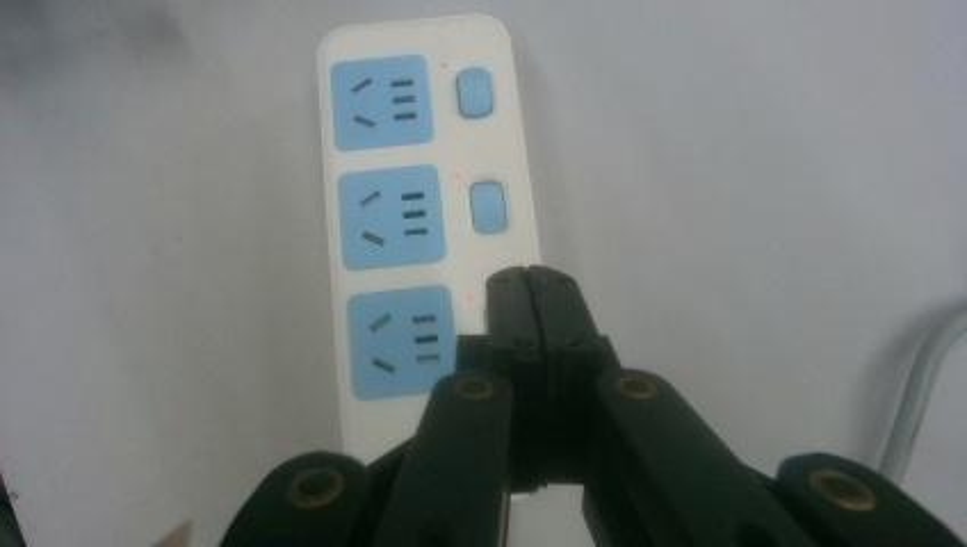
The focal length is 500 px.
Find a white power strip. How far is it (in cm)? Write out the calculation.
Location: (432, 224)
Edge pixels: (330, 242), (535, 231)
Apparent size = √((535 − 330)² + (242 − 231)²) = 205 px
Physical size ≈ 6.9 cm
Depth = focal length × physical size / apparent size = 500 × 6.9 / 205 = 16.8 cm
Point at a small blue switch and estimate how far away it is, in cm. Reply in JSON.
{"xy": [475, 92], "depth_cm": 17.6}
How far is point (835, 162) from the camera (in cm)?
20.7
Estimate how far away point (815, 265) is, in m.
0.20
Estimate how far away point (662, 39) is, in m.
0.21
